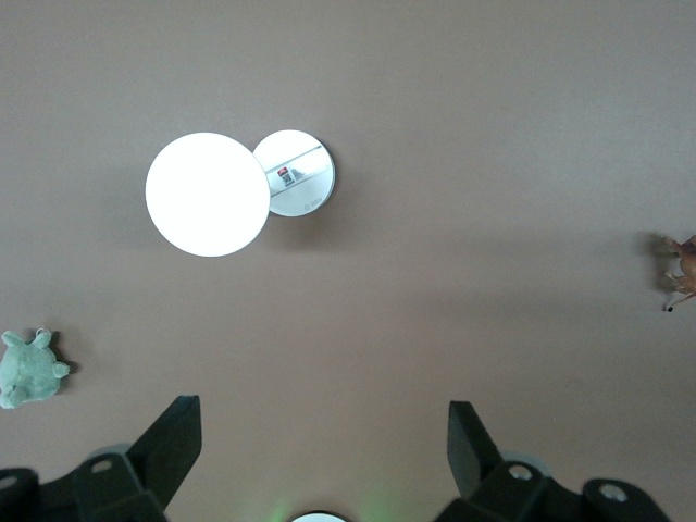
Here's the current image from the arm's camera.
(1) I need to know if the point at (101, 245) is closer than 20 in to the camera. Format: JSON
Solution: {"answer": false}
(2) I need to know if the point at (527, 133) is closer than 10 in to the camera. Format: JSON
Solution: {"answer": false}
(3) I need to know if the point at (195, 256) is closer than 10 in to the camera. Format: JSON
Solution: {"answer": false}
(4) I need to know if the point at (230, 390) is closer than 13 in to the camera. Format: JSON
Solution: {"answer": false}
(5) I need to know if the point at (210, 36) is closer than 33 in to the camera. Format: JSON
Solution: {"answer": true}
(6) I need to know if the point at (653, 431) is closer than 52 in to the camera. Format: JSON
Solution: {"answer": true}
